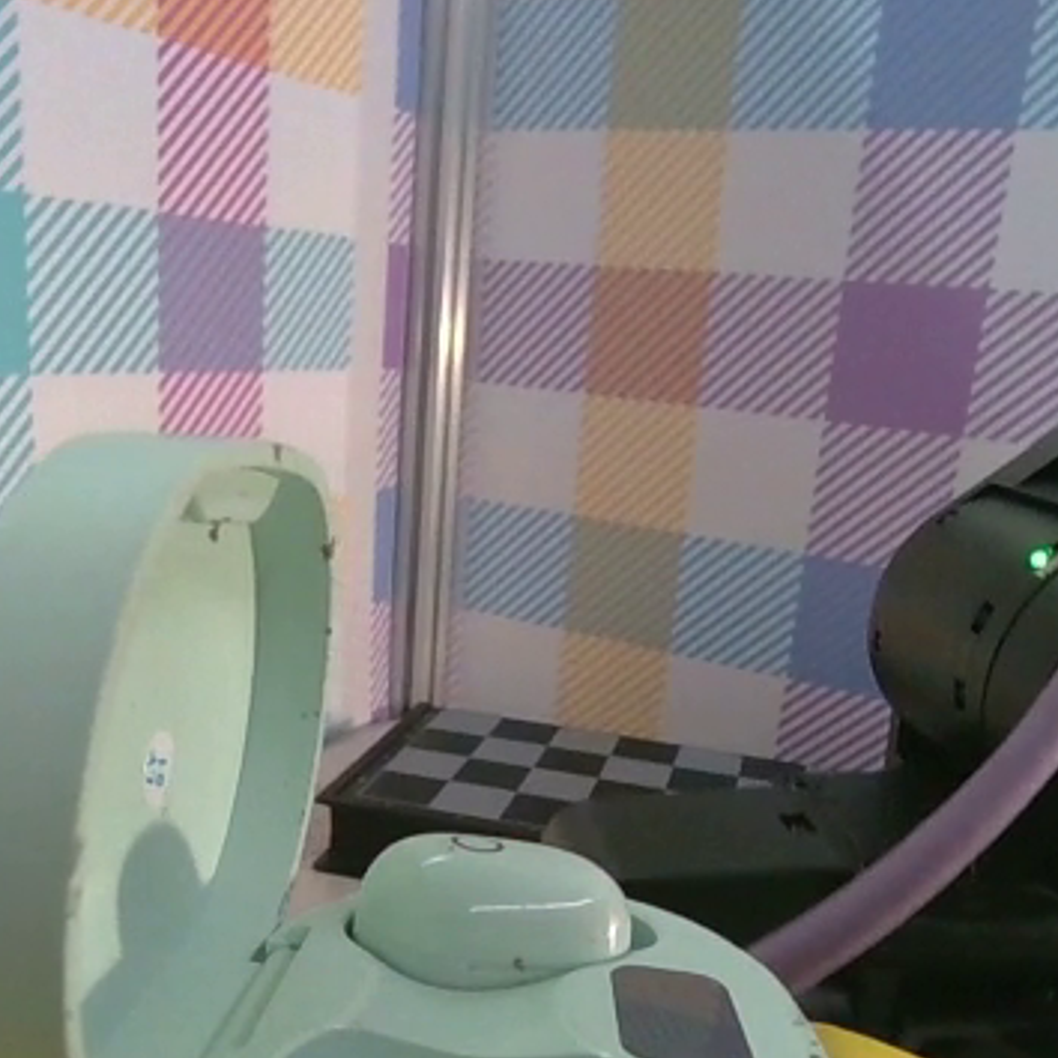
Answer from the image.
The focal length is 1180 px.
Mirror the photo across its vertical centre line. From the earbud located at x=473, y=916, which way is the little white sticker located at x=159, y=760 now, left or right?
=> right
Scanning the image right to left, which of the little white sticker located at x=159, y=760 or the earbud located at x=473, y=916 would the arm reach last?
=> the little white sticker
